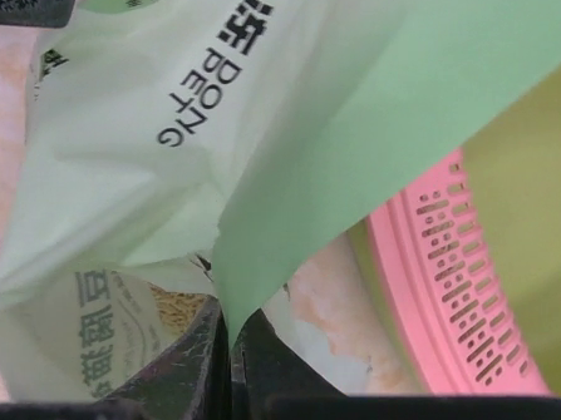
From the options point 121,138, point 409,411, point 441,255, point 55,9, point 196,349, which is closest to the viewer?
point 409,411

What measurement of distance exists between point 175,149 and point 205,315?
55mm

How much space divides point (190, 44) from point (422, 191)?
198mm

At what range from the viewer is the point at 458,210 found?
0.33m

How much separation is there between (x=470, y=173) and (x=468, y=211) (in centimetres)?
11.8

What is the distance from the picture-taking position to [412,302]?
319 millimetres

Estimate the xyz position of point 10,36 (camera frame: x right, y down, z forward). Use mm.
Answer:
(-173, -111, 339)

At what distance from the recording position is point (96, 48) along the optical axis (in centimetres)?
15.1

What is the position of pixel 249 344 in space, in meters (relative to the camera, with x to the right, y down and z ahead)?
(-0.006, 0.025, 0.102)

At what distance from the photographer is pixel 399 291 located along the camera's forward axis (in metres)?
0.32

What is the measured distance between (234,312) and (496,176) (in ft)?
1.25

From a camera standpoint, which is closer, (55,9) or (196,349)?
(196,349)

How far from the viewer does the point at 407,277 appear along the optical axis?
12.50 inches

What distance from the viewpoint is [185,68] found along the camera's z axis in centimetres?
15.1

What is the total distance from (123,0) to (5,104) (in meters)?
0.23

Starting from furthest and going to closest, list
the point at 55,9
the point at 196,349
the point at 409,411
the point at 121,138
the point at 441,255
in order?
the point at 441,255, the point at 121,138, the point at 55,9, the point at 196,349, the point at 409,411

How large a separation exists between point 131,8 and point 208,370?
0.11 metres

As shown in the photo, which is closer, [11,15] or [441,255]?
[11,15]

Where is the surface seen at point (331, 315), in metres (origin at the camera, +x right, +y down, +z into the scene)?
(0.037, 0.077, 0.399)

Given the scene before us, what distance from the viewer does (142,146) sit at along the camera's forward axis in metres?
0.15

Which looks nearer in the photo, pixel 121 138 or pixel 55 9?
pixel 55 9

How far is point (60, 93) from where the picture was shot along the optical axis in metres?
0.15

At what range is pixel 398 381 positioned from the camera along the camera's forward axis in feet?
1.36
